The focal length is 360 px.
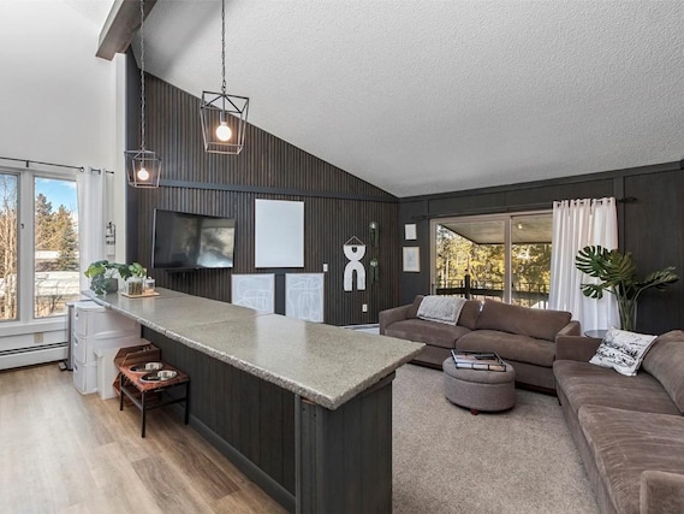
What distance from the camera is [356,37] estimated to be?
3.50 metres

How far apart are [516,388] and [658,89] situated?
10.1 feet

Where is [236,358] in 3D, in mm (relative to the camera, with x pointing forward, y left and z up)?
(1486, 448, -425)

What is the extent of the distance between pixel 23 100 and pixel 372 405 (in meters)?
5.07

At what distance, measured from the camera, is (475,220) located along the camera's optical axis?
596cm

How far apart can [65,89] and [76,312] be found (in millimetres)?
2775

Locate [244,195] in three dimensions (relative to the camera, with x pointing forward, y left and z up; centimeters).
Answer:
(549, 152, 95)

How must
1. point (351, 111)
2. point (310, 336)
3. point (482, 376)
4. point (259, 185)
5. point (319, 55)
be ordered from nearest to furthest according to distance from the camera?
point (310, 336) → point (482, 376) → point (319, 55) → point (351, 111) → point (259, 185)

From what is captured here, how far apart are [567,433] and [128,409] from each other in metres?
3.62

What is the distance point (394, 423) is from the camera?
9.90 feet

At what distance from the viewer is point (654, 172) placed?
14.3 feet

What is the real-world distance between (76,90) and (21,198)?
4.80 feet

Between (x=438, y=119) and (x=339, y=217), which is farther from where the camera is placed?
(x=339, y=217)

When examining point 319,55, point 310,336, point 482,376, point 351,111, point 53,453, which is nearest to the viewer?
point 310,336

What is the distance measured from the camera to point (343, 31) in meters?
3.48

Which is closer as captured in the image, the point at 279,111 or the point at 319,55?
the point at 319,55

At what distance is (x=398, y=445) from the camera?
265 cm

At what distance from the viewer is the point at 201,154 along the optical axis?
17.0 feet

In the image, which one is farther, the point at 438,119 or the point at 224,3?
the point at 438,119

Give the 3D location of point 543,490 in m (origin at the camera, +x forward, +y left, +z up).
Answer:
(2.18, -1.20, -1.39)

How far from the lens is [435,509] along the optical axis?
1.99 metres

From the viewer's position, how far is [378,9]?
10.3ft

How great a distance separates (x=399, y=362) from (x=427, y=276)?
5061mm
